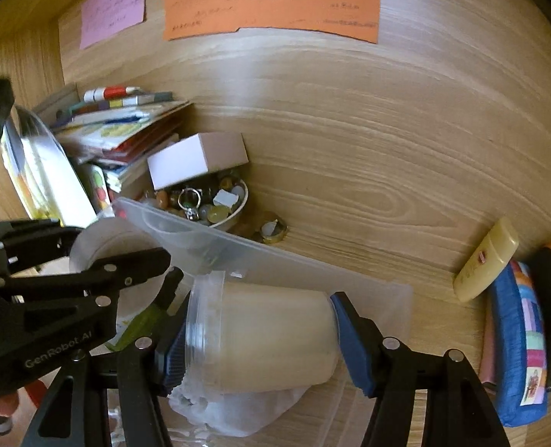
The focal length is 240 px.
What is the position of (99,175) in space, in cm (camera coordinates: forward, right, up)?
(17.8, -16.6, 4.9)

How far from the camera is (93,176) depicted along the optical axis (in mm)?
181

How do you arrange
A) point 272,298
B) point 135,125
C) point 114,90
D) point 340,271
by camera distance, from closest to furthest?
point 272,298 → point 340,271 → point 135,125 → point 114,90

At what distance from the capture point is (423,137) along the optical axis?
17.1 cm

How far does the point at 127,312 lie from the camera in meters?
0.12

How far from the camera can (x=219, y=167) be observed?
195mm

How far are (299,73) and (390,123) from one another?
0.293 feet

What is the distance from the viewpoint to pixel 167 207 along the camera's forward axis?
20.6 centimetres

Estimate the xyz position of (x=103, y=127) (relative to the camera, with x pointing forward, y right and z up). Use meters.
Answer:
(0.168, -0.160, 0.094)

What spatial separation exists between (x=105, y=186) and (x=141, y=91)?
122 mm

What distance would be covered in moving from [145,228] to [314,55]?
0.721ft

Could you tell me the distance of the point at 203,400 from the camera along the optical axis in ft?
0.32

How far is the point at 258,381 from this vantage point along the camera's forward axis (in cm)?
8.5

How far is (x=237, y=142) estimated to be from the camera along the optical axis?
0.736ft

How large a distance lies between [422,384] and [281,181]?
0.728 feet

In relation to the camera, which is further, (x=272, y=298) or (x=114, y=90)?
(x=114, y=90)

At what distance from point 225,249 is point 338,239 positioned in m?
0.15

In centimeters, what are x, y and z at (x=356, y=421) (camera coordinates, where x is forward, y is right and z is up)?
(12.4, 6.3, -14.6)

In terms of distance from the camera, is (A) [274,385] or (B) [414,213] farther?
(B) [414,213]

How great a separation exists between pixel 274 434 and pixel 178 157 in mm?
231

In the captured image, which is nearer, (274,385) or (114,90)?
(274,385)

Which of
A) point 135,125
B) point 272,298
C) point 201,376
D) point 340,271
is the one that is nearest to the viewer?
point 201,376

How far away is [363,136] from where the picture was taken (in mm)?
193
